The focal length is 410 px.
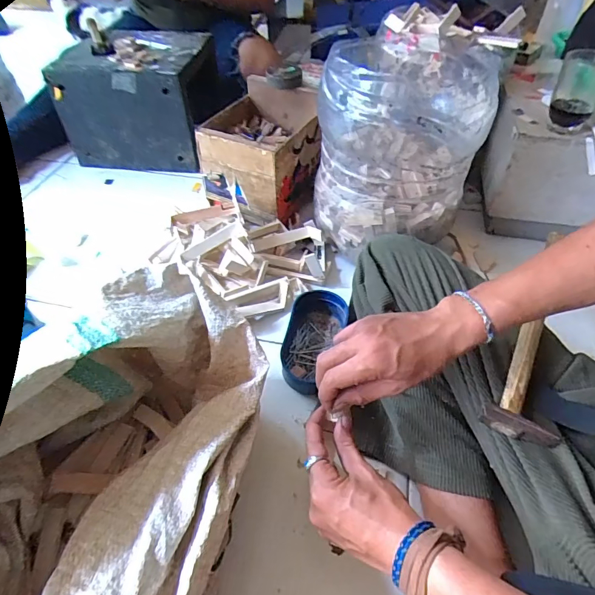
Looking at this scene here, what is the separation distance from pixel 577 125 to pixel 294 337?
53.0 cm

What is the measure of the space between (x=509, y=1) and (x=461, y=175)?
0.763 meters

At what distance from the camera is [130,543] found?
310mm

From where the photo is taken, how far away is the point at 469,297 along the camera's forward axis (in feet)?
1.282

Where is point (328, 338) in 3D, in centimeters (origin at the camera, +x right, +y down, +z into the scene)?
(4.6, 6.1, 60.7)

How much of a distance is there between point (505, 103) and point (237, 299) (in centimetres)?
57.9

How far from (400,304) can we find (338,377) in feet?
0.562

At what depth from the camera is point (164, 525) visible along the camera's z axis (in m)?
0.310

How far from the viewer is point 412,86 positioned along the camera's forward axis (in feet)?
2.139

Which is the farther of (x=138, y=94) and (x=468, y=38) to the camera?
(x=138, y=94)

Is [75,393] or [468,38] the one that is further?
[468,38]

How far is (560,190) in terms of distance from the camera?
2.202ft

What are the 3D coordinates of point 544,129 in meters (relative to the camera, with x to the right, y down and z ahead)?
(0.380, -0.258, 0.627)

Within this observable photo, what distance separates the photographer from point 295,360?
0.577 m

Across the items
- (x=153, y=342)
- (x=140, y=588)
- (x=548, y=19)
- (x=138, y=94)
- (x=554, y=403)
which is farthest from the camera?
(x=548, y=19)

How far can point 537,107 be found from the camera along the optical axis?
68.2cm

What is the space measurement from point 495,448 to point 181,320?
326 millimetres

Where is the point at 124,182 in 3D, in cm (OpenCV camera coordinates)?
(-37.1, -24.6, 87.4)

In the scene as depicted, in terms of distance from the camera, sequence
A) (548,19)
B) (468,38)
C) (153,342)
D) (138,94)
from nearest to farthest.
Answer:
(153,342) < (468,38) < (138,94) < (548,19)

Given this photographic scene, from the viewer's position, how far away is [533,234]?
2.431ft

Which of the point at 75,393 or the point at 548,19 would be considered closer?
the point at 75,393

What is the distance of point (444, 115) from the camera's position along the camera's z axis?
66.9 centimetres

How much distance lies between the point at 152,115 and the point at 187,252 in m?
0.336
